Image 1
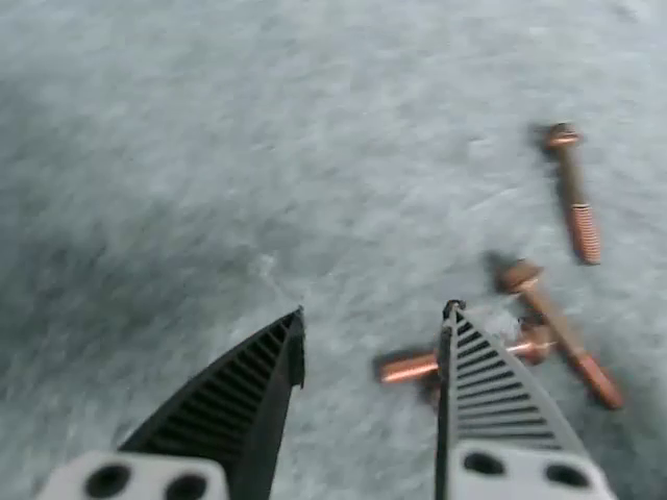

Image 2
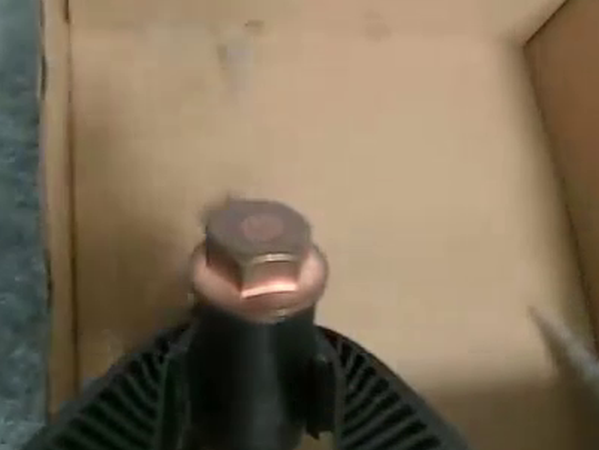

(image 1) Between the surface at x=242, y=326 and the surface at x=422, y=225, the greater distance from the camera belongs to the surface at x=422, y=225.
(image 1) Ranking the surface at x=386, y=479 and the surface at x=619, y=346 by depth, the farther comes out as the surface at x=619, y=346.
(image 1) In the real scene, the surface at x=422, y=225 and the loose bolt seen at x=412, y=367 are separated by 67 millimetres, point to point.
